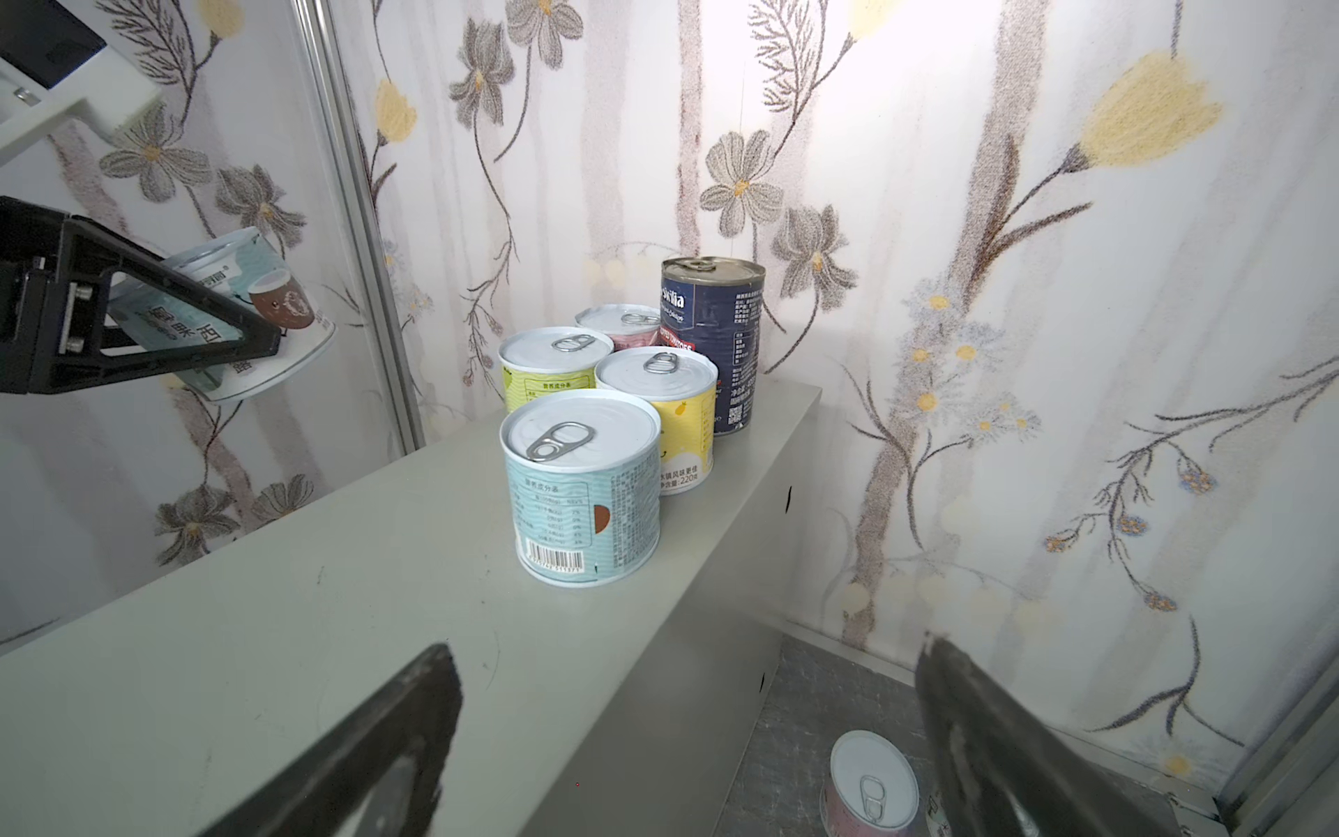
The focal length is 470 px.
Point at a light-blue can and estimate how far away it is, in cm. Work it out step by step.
Pixel: (583, 437)
Opposite edges: (580, 390), (580, 586)
Size in pixels = 586 - 390 = 196 px
Real size ≈ 9.4 cm
Distance = focal length · real size / size in pixels = 470 · 9.4 / 196 = 22.5 cm
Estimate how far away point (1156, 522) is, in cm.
45.1
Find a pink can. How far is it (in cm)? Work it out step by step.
Pixel: (872, 792)
Opposite edges: (826, 783), (917, 783)
Size in pixels = 917 - 826 = 91 px
Real size ≈ 8.2 cm
Distance = focal length · real size / size in pixels = 470 · 8.2 / 91 = 42.4 cm
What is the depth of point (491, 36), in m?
0.57
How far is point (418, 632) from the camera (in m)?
0.20
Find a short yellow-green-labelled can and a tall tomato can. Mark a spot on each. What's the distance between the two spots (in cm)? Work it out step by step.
Short yellow-green-labelled can: pixel (551, 358), depth ≈ 30.4 cm
Tall tomato can: pixel (708, 286), depth ≈ 30.0 cm
Gap in the image plane ≈ 11.0 cm
Depth gap = 30.4 - 30.0 = 0.4 cm
Total distance = √(gap in the image plane² + depth gap²) = √(11.0² + 0.4²) = 11.0 cm
